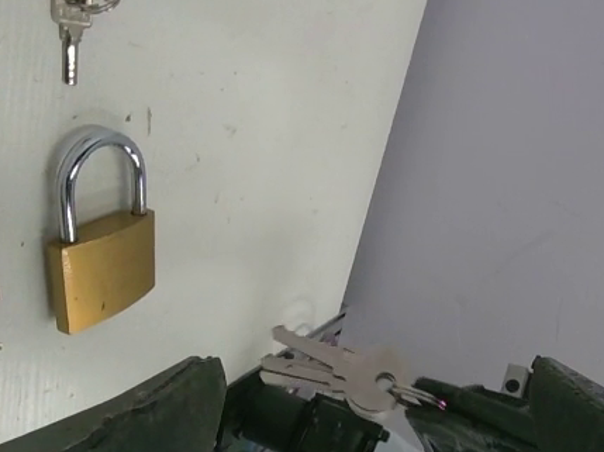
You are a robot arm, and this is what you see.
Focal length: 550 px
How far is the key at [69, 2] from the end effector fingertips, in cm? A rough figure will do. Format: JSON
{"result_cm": 21}
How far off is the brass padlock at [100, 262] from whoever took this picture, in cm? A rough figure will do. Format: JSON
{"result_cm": 28}
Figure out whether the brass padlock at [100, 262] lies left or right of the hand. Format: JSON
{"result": "left"}
